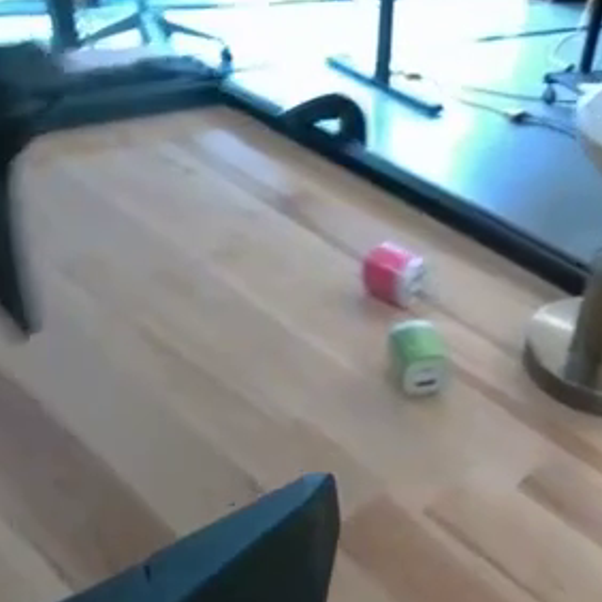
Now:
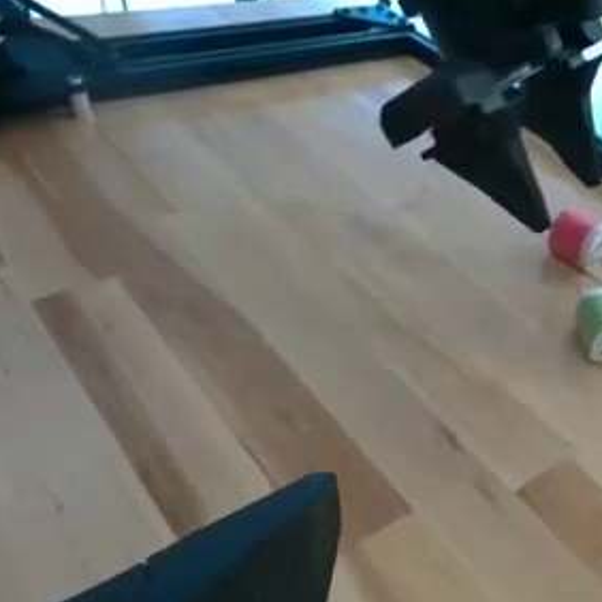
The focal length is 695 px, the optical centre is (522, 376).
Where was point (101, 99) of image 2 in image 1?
out of view
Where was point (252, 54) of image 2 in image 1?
[41, 106]
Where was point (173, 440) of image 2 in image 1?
out of view
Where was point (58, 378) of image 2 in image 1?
out of view
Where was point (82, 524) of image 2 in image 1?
out of view
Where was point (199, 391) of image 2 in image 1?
out of view
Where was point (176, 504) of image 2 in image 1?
out of view
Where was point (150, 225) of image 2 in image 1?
out of view
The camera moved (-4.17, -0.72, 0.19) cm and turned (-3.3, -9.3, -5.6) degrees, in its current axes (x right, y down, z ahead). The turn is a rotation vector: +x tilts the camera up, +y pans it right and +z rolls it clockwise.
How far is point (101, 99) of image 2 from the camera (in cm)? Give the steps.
Same point in image 1: out of view, so can't triangulate
Depth by eye ≈ 53.9 cm
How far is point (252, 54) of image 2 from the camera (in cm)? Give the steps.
Same point in image 1: (41, 106)
Lens distortion: too large to triangulate
Depth by eye ≈ 61.2 cm
